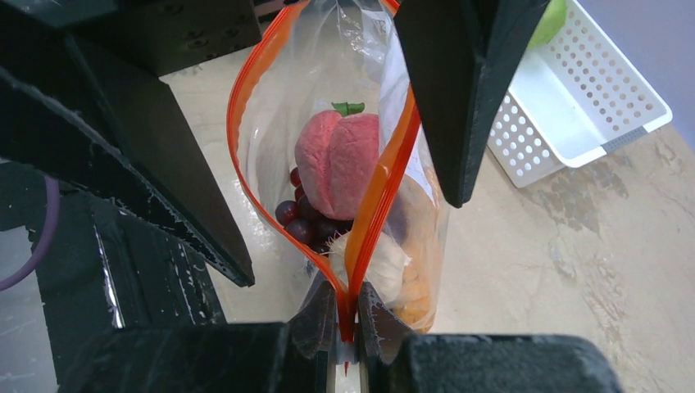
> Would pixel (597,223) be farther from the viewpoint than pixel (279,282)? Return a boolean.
True
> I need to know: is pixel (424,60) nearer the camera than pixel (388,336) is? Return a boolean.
False
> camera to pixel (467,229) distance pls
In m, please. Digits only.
0.404
